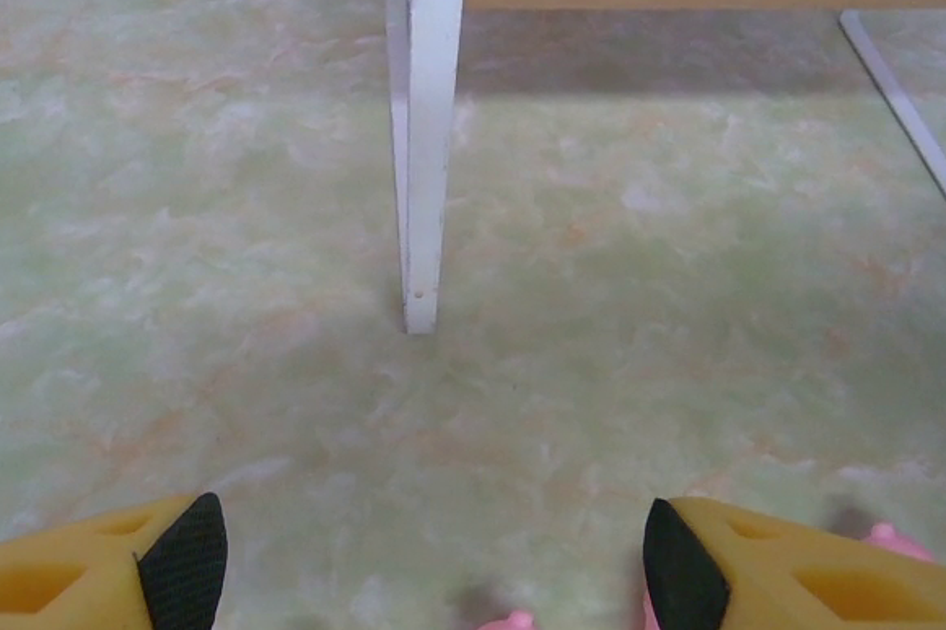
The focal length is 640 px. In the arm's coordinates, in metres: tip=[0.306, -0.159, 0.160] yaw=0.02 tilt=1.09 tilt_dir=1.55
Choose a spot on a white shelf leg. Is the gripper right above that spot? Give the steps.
White shelf leg: pixel (422, 126)
Spot straight below the gripper: (404, 609)
Offset right in the image ~ -0.003 m
Offset up in the image ~ 0.103 m
Image right, in the arm's axes = (cos(yaw), sin(yaw)) = (cos(0.02), sin(0.02)) = (1.000, 0.020)
Image up, in the arm's axes = (-sin(yaw), cos(yaw)) = (-0.020, 1.000)
Move = offset right * image right + offset up * image up = -0.003 * (1.000, 0.020) + 0.103 * (-0.020, 1.000) = (-0.005, 0.103) m
New position = tip + move = (0.306, -0.159) + (-0.005, 0.103) = (0.301, -0.056) m
Length of the move = sqrt((-0.005)**2 + 0.103**2) = 0.103 m
Lined up (within 0.02 m)? 0.103 >= 0.02, so no
